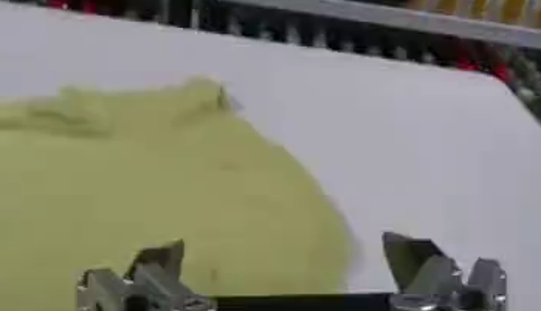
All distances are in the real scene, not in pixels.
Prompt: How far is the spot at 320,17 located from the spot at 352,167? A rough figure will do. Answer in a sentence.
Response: Measured point to point, the spot at 320,17 and the spot at 352,167 are 97 centimeters apart.

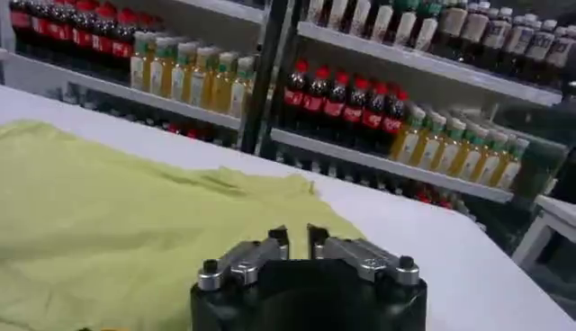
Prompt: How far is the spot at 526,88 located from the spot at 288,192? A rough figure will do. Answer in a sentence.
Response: Measured point to point, the spot at 526,88 and the spot at 288,192 are 97 centimeters apart.

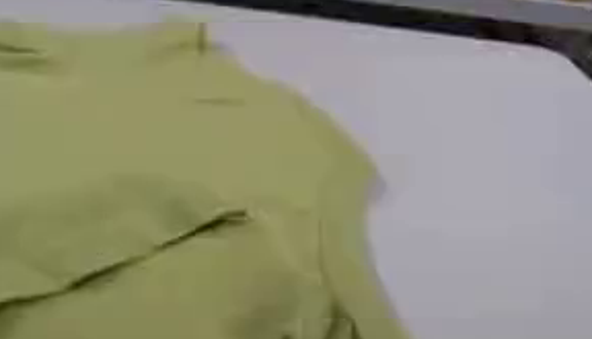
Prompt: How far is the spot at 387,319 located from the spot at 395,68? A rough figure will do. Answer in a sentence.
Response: Measured point to point, the spot at 387,319 and the spot at 395,68 are 31 centimeters apart.

